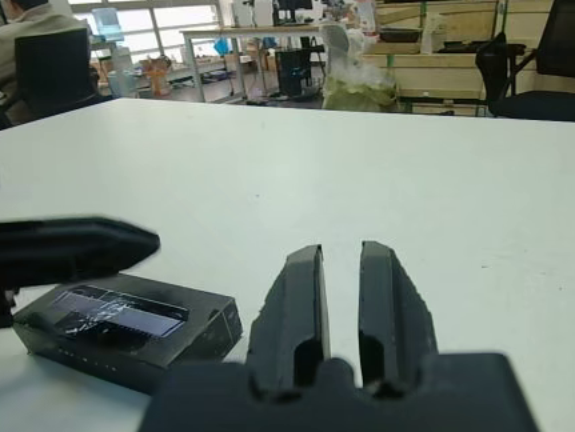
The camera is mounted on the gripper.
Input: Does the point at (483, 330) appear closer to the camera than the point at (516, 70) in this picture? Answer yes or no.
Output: yes
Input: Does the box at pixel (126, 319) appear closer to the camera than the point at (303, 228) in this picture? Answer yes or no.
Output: yes
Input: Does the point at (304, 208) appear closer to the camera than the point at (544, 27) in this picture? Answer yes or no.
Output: yes
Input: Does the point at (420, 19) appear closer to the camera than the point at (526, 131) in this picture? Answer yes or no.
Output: no
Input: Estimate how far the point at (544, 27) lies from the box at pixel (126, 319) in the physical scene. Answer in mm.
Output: around 2436 mm
